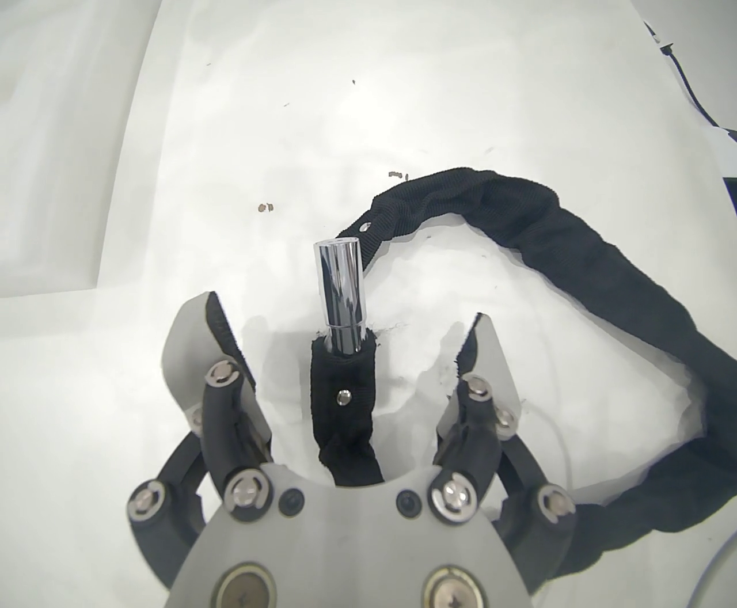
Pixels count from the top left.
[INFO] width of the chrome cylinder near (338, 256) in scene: 17 mm
